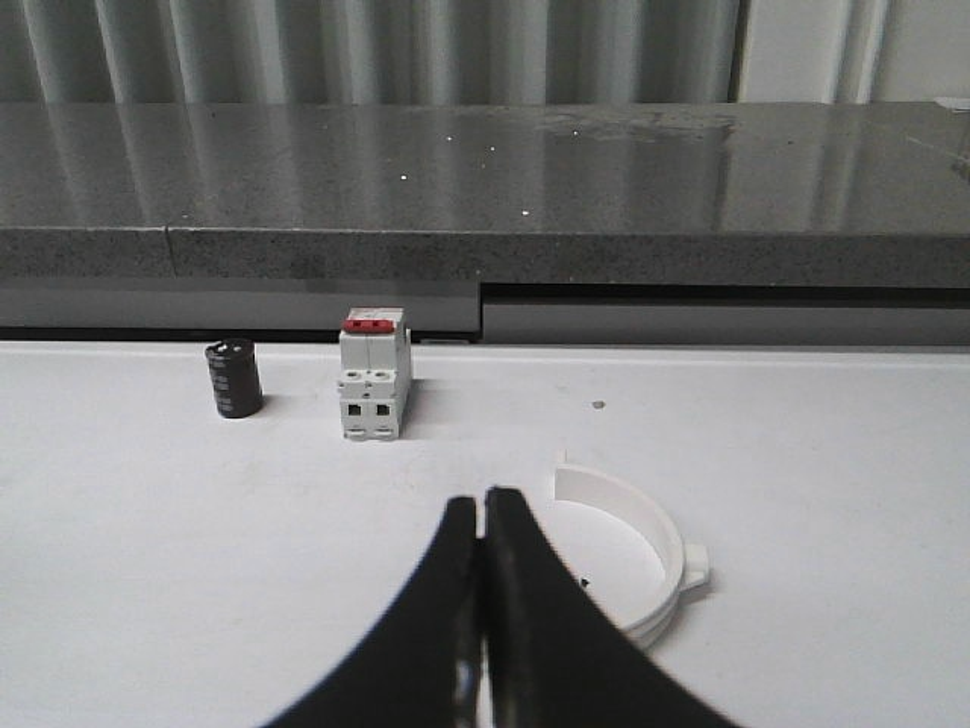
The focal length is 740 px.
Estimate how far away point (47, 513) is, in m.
0.41
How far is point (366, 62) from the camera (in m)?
1.02
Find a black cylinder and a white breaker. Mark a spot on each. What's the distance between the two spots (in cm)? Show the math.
Black cylinder: pixel (234, 372), depth ≈ 48.2 cm
White breaker: pixel (375, 337), depth ≈ 46.2 cm
Difference across the image ≈ 9.6 cm
Depth difference = 48.2 - 46.2 = 2.0 cm
Total distance = sqrt(difference across the image^2 + depth difference^2) = sqrt(9.6^2 + 2.0^2) = 9.8 cm
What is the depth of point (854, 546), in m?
0.38
